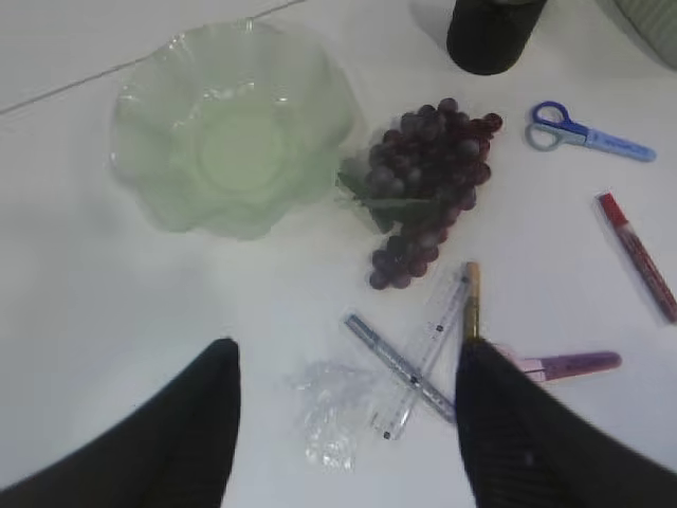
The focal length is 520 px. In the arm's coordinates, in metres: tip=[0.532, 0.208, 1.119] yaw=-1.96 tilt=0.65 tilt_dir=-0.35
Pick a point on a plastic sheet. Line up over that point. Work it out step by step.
Plastic sheet: at (337, 412)
Where the gripper would land: (354, 385)
Offset right in the picture ≈ -0.013 m
Offset up in the picture ≈ -0.023 m
Picture right, in the arm's axes = (cos(yaw), sin(yaw)) = (cos(-1.96), sin(-1.96)) = (-0.379, -0.925)
Picture up, in the arm's axes = (-sin(yaw), cos(yaw)) = (0.925, -0.379)
Move = offset right × picture right + offset up × picture up = -0.013 × (-0.379, -0.925) + (-0.023) × (0.925, -0.379) = (-0.016, 0.021) m
Goal = tip + move = (0.532, 0.208) + (-0.016, 0.021) = (0.516, 0.229) m
Length of the move = √((-0.016)² + 0.021²) = 0.026 m
Lined up before the move (within 0.02 m)? 0.026 ≥ 0.02, so no
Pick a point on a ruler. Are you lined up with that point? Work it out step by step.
Ruler: at (423, 356)
Where the gripper would land: (354, 385)
Offset right in the picture ≈ 0.062 m
Offset up in the picture ≈ 0.025 m
Picture right, in the arm's axes = (cos(yaw), sin(yaw)) = (cos(-1.96), sin(-1.96)) = (-0.379, -0.925)
Picture up, in the arm's axes = (-sin(yaw), cos(yaw)) = (0.925, -0.379)
Move = offset right × picture right + offset up × picture up = 0.062 × (-0.379, -0.925) + 0.025 × (0.925, -0.379) = (0.000, -0.067) m
Goal = tip + move = (0.532, 0.208) + (0.000, -0.067) = (0.532, 0.141) m
Length of the move = √(0.000² + (-0.067)²) = 0.067 m
Lined up (within 0.02 m)? 0.067 ≥ 0.02, so no
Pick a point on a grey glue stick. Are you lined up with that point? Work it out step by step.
Grey glue stick: at (398, 365)
Where the gripper would land: (354, 385)
Offset right in the picture ≈ 0.038 m
Offset up in the picture ≈ 0.017 m
Picture right, in the arm's axes = (cos(yaw), sin(yaw)) = (cos(-1.96), sin(-1.96)) = (-0.379, -0.925)
Picture up, in the arm's axes = (-sin(yaw), cos(yaw)) = (0.925, -0.379)
Move = offset right × picture right + offset up × picture up = 0.038 × (-0.379, -0.925) + 0.017 × (0.925, -0.379) = (0.001, -0.042) m
Goal = tip + move = (0.532, 0.208) + (0.001, -0.042) = (0.533, 0.166) m
Length of the move = √(0.001² + (-0.042)²) = 0.042 m
Lined up (within 0.02 m)? 0.042 ≥ 0.02, so no
